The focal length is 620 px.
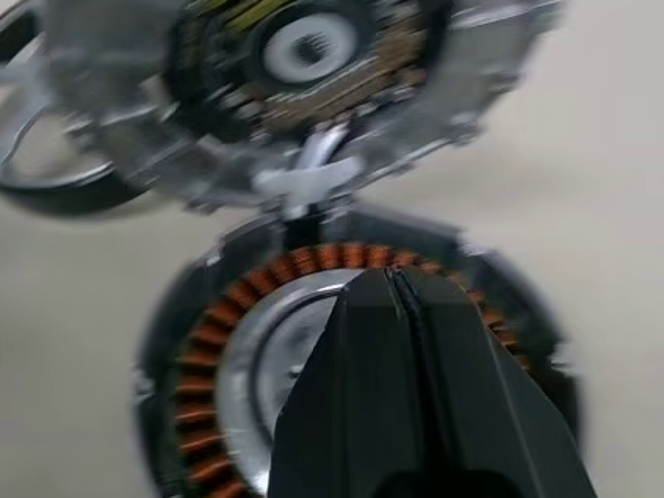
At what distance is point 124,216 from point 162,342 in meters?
0.061

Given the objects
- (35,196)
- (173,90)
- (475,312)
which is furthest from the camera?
(35,196)

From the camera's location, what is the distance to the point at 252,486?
12.3cm

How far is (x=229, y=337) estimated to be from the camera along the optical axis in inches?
5.50

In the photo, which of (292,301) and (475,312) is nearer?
(475,312)

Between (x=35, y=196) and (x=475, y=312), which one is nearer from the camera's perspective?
(x=475, y=312)

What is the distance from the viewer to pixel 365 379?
67 millimetres

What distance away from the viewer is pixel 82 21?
0.308ft

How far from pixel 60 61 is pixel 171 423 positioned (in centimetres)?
7.4

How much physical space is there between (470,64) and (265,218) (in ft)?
0.197

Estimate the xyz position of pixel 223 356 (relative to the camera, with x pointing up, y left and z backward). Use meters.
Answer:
(-0.024, 0.024, -0.137)

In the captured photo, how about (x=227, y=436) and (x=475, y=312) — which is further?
(x=227, y=436)

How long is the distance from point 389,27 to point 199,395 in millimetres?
85

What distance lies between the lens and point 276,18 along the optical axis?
0.110 m

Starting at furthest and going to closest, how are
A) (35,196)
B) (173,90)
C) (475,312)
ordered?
(35,196) > (173,90) > (475,312)

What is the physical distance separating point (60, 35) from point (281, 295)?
0.074 metres

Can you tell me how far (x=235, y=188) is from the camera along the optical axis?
14.2cm

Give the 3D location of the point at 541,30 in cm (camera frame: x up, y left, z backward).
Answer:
(4.4, -4.2, -12.2)

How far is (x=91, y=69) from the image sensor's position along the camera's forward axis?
0.102m

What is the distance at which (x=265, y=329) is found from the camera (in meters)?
0.140

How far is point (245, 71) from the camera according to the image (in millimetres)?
118

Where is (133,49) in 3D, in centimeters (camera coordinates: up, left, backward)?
(3.4, 3.4, -10.3)
